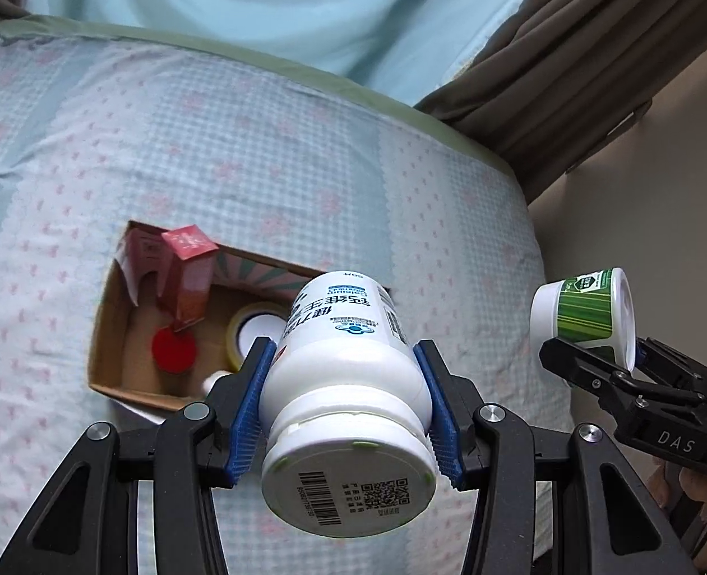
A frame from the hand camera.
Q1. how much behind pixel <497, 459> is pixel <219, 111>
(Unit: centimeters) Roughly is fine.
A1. 43cm

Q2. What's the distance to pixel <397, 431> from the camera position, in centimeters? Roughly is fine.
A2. 7cm

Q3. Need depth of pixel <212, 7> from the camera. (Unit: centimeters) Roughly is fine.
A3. 61cm

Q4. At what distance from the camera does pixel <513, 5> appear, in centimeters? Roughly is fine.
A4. 60cm

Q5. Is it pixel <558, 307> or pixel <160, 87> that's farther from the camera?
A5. pixel <160, 87>

